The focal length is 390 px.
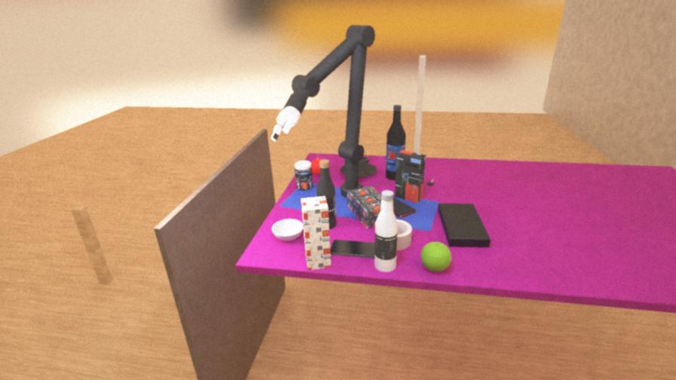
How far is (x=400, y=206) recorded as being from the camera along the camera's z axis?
138.3 centimetres

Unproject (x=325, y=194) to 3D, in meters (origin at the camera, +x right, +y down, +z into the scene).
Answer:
(-0.039, 0.013, 1.219)

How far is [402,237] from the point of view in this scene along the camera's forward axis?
114.8 cm

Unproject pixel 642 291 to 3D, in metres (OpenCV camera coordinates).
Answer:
(0.767, 0.256, 0.979)

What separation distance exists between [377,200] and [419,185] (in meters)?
0.175

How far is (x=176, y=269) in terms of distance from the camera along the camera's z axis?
119.1 centimetres

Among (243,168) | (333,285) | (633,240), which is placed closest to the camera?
(633,240)

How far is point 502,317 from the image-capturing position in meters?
2.083

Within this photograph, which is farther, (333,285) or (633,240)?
(333,285)

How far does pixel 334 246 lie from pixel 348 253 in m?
0.058

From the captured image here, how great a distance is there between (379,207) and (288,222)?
0.988ft

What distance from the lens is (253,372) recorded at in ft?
5.990

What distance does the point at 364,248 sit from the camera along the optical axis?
116.5 cm

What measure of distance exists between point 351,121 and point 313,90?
17.5cm

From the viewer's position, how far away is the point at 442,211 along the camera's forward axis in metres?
1.300

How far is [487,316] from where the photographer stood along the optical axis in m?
2.096

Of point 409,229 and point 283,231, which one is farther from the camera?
point 283,231

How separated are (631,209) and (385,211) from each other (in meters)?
0.941

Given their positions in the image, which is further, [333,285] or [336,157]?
[333,285]

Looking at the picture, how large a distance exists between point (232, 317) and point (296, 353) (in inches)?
18.41

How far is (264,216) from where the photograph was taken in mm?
1923

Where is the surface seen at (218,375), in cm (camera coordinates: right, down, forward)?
(-46.6, 72.5, 151.4)

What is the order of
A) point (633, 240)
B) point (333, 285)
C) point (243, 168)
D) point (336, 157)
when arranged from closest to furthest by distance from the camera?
point (633, 240), point (243, 168), point (336, 157), point (333, 285)
